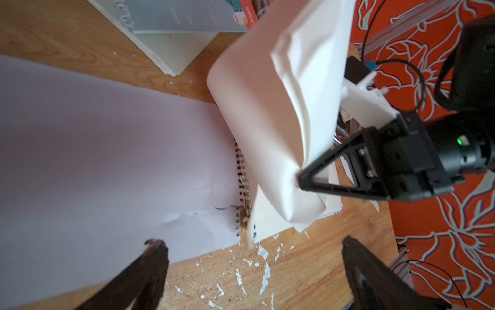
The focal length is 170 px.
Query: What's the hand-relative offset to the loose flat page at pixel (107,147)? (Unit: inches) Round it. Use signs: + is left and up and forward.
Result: +6, +0, +4
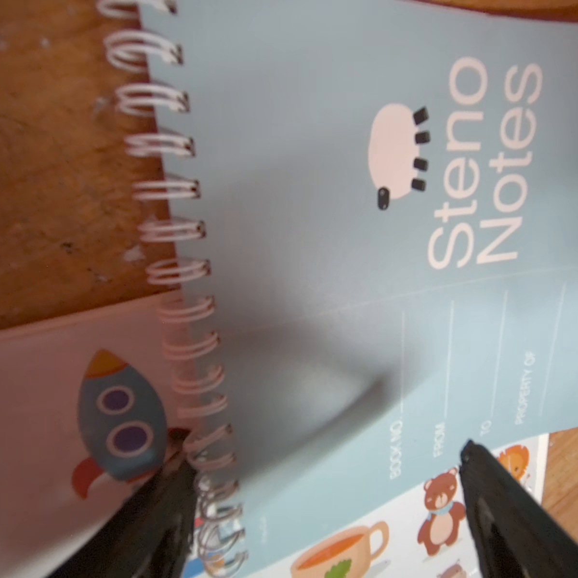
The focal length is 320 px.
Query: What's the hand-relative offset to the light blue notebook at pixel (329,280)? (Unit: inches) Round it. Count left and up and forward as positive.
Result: +0, +2, +1
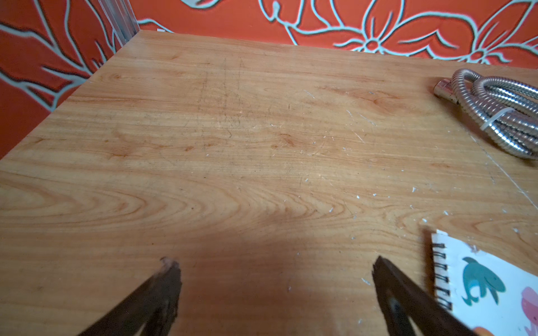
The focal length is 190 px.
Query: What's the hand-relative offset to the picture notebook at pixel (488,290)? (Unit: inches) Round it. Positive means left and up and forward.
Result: -6, -2, +1
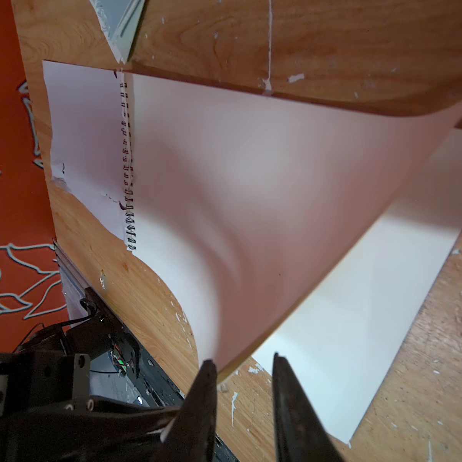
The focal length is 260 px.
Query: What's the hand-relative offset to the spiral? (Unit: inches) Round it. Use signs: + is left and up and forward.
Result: +5, +1, +9
